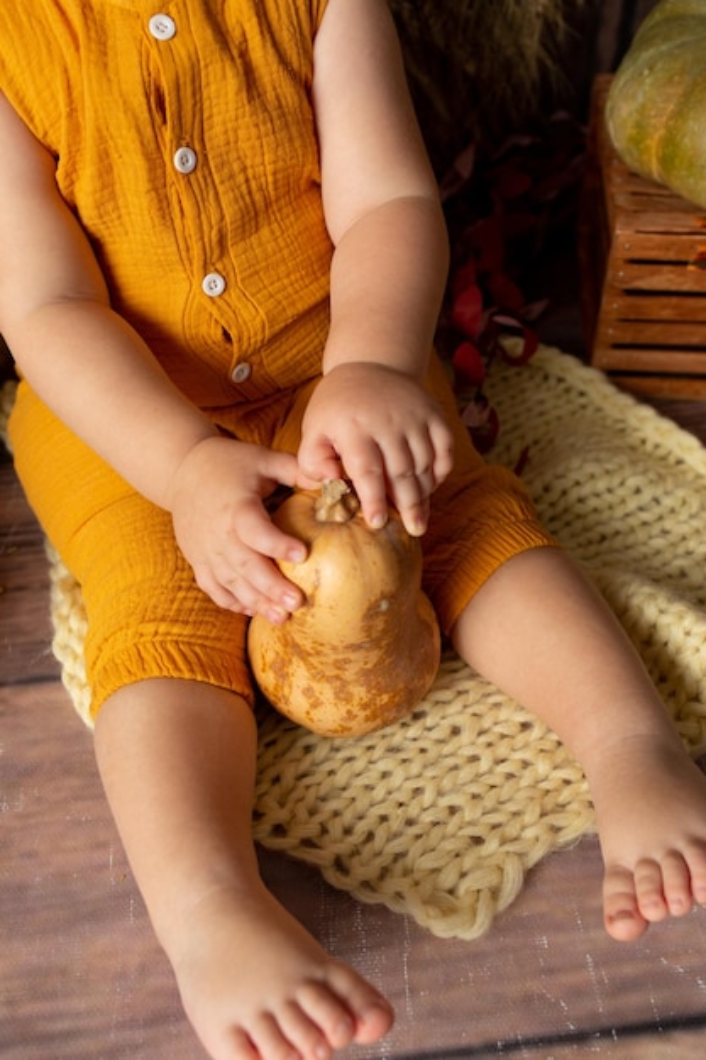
Q: Is the yellow gourd at (346, 622) more than 170 mm wide, edge to edge? (Y/N)
A: N
Q: How far away does the yellow gourd at (346, 622) sit from the point where this was shot, in mm? Leave out the unit.
A: 918
